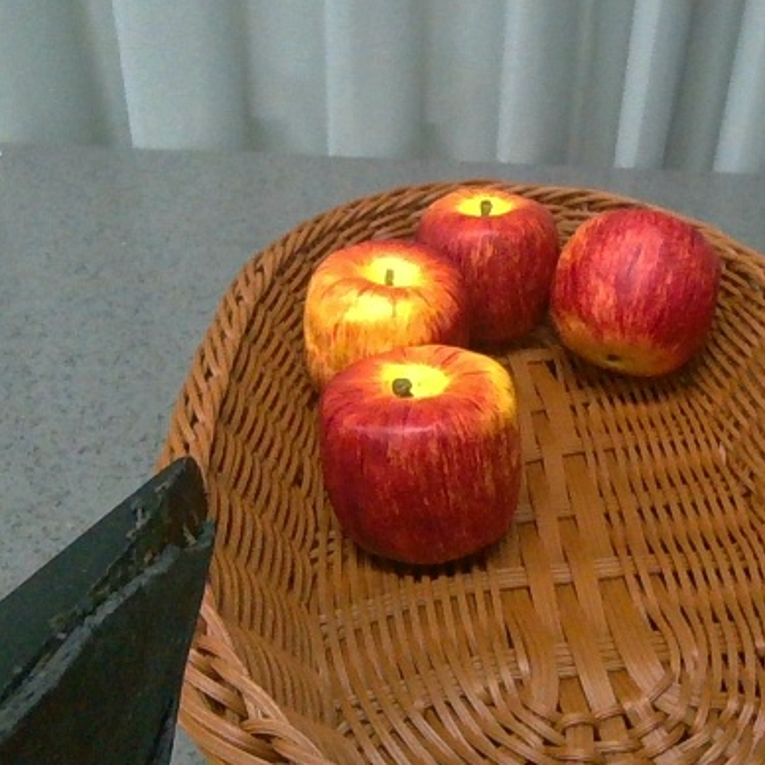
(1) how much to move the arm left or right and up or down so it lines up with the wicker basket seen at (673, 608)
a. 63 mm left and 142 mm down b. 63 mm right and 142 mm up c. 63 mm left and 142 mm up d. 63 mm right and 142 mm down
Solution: d
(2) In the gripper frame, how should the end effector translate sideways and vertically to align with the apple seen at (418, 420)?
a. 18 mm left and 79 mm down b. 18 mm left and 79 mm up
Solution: a
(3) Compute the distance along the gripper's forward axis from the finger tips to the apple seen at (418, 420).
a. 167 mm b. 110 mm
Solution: b
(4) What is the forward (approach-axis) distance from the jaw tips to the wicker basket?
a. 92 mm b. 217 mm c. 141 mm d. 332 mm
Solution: a
